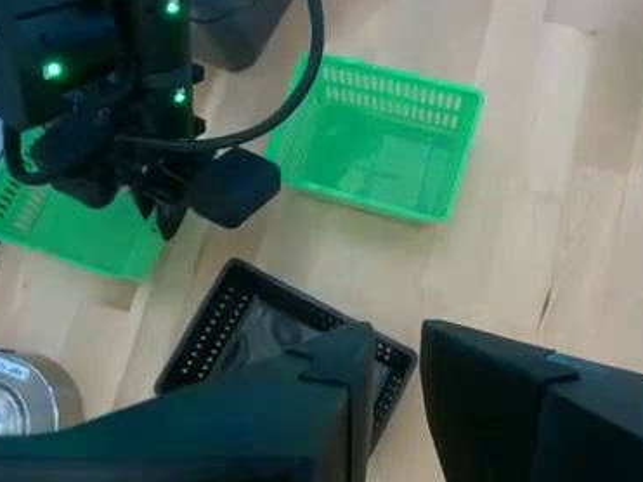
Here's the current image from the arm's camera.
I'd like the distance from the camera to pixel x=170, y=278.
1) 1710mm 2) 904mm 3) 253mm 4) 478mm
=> 4)
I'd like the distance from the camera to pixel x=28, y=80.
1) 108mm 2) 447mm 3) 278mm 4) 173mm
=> 3)
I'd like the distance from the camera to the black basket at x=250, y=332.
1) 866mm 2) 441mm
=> 2)
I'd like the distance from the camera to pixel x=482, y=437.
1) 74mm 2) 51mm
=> 1)
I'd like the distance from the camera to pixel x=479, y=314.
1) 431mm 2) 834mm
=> 1)
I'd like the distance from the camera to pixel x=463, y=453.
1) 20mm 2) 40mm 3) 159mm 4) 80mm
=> 4)
